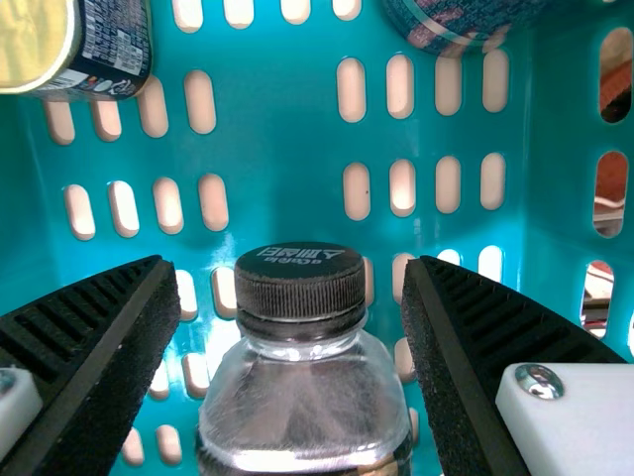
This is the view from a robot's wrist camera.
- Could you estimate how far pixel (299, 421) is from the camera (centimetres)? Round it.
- 10 cm
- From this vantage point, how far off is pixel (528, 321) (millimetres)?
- 87 mm
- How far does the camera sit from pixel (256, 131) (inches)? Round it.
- 6 in
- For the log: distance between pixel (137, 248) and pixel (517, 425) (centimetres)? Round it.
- 14 cm
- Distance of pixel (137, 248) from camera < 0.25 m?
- Yes
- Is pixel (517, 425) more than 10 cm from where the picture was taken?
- No
